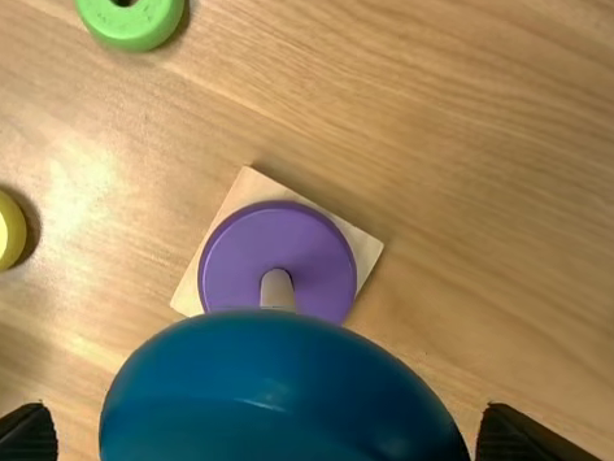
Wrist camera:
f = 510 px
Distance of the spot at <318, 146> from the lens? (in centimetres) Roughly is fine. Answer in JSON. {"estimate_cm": 27}
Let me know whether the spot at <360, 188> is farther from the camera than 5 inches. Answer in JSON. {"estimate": true}
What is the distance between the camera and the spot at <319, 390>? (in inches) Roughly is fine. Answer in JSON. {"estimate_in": 3}
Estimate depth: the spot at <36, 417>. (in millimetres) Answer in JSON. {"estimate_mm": 84}
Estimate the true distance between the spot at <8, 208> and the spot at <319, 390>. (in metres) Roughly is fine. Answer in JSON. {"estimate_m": 0.24}
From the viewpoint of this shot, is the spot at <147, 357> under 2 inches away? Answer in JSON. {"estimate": false}
